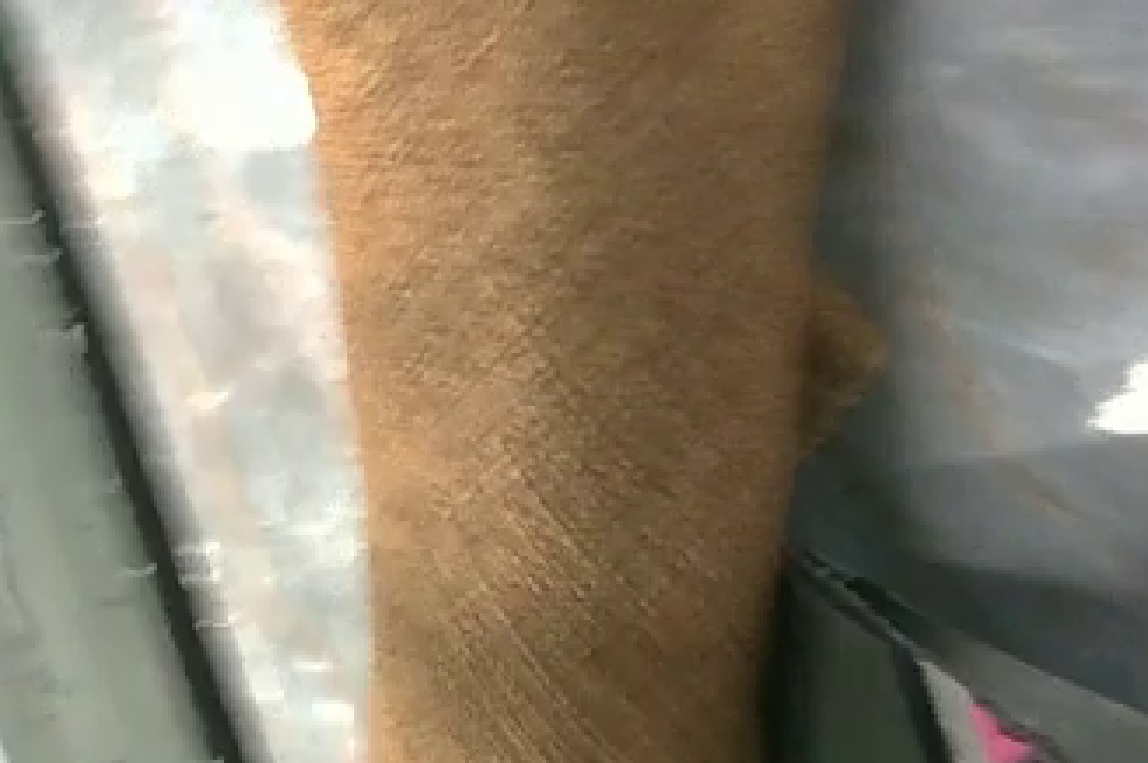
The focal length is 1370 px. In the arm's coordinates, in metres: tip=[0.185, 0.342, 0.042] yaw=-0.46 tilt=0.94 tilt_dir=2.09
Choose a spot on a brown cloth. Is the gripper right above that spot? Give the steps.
Brown cloth: pixel (565, 29)
Going straight down, the gripper lands at: (572, 478)
Offset right in the picture ≈ 0.019 m
Offset up in the picture ≈ 0.060 m
Picture right, in the arm's axes = (cos(yaw), sin(yaw)) = (cos(-0.46), sin(-0.46)) = (0.896, -0.444)
Picture up, in the arm's axes = (-sin(yaw), cos(yaw)) = (0.444, 0.896)
Move = offset right * picture right + offset up * picture up = 0.019 * (0.896, -0.444) + 0.060 * (0.444, 0.896) = (0.044, 0.045) m
Goal = tip + move = (0.185, 0.342) + (0.044, 0.045) = (0.229, 0.387) m
Length of the move = sqrt(0.044^2 + 0.045^2) = 0.063 m
Lined up (within 0.02 m)? 0.063 >= 0.02, so no
